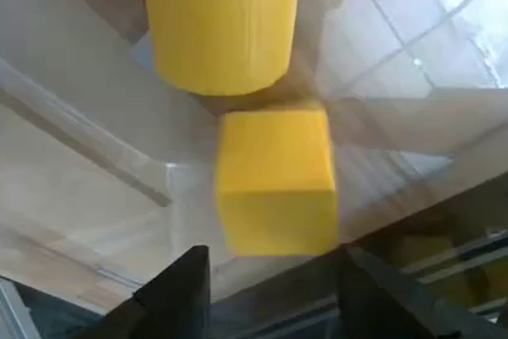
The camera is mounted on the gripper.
Question: What's the overall length of the yellow cube?
Answer: close to 4.3 cm

Question: In the real world, how wide is the yellow cube?
Answer: Just about 3.0 cm.

Question: I want to know how far the yellow cube is from the camera.
Answer: Roughly 10.2 cm.

Question: What's the straight distance from the yellow cube near column 277, row 182 over to the yellow cylinder near column 219, row 25?
Answer: About 4.0 cm apart.

